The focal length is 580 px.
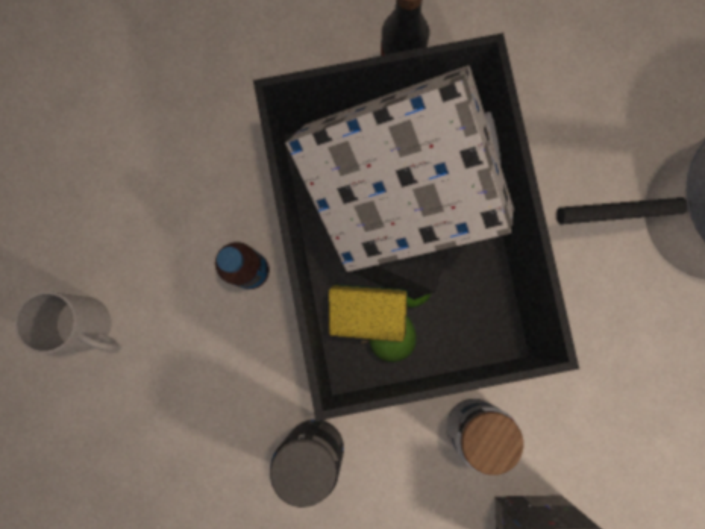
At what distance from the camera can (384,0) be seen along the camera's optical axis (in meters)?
0.874

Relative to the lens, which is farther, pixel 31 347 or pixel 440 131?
pixel 31 347

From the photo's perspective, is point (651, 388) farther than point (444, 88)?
Yes

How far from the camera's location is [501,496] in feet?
2.562

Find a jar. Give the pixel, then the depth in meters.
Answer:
(484, 437), 0.672 meters

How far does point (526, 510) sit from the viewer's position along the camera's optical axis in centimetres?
71.8

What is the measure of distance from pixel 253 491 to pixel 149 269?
34.7 centimetres

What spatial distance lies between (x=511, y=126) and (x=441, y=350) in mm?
316

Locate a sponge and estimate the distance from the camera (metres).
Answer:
(367,313), 0.716 metres

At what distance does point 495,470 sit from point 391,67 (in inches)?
19.43

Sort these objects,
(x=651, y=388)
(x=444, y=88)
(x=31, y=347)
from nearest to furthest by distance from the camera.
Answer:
(x=444, y=88) < (x=31, y=347) < (x=651, y=388)

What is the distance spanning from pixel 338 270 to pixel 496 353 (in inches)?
9.90

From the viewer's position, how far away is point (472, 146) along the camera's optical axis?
1.812 feet

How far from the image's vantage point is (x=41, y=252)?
0.845 meters

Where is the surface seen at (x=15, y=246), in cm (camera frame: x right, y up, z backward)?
(-48.3, 2.5, -84.8)

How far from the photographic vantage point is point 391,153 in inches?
22.79

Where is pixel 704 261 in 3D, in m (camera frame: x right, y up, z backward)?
(0.457, 0.004, -0.737)

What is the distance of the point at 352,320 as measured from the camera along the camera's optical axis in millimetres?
723

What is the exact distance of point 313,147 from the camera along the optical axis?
0.599 m
